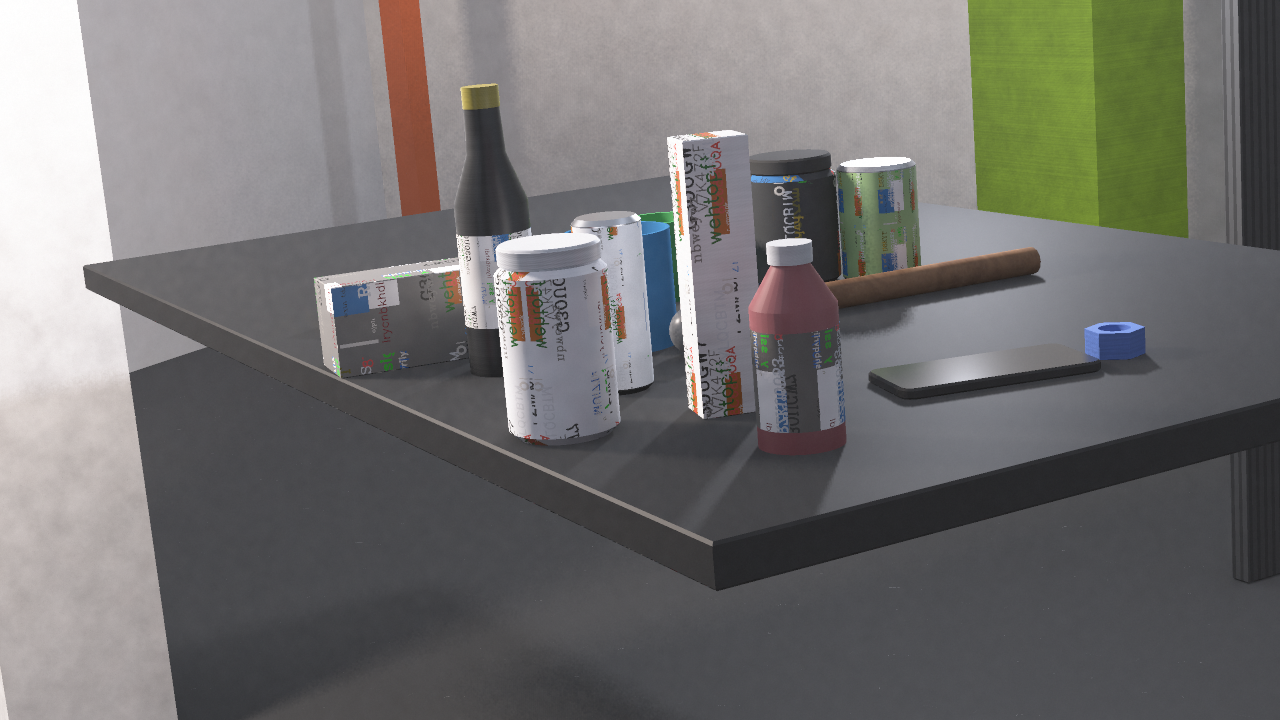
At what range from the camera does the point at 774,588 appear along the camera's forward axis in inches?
123.24

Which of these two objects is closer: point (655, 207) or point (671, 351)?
point (671, 351)

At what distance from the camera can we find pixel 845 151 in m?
5.34

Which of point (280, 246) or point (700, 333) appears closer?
point (700, 333)

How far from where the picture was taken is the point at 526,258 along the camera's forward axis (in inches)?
53.47

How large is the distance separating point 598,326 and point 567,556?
79.97 inches

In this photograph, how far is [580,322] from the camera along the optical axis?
136.7 centimetres

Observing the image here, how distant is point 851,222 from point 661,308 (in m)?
0.28

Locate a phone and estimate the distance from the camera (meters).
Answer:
[983, 371], 1.461 meters

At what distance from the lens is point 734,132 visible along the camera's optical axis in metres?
1.41

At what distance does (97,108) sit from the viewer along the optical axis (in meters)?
5.06

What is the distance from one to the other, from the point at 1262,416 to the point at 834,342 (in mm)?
297

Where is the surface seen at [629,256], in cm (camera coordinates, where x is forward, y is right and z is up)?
(149.6, -0.8, 7.7)

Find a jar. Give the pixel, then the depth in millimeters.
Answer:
[556,339], 1364 millimeters

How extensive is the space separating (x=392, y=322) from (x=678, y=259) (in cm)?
33.2

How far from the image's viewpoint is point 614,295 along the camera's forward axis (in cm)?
149.7

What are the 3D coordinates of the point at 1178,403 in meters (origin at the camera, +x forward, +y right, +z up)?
(1.359, 0.365, -0.029)

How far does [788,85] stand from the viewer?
5376 mm

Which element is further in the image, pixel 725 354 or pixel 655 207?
pixel 655 207
